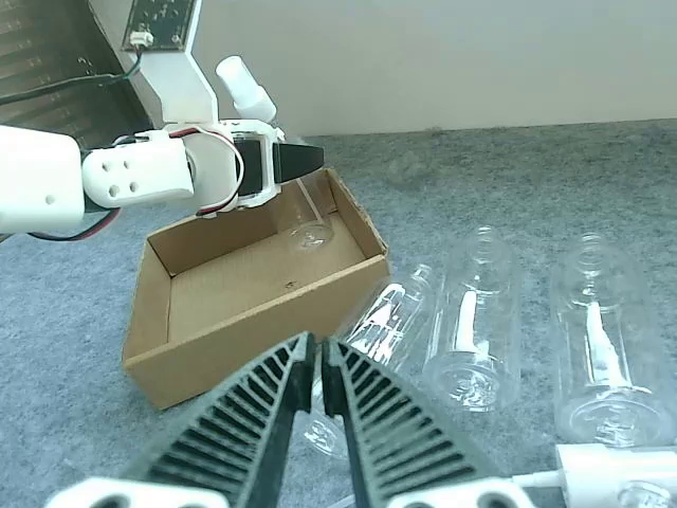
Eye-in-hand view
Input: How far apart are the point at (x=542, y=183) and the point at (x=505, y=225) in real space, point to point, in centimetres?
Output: 5.4 cm
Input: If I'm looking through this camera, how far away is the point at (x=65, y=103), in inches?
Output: 23.6 in
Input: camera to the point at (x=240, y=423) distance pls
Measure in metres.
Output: 0.093 m
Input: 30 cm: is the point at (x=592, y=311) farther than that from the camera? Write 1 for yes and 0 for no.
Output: 0
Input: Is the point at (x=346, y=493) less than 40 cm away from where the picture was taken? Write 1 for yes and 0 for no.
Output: 1
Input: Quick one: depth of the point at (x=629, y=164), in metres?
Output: 0.331 m
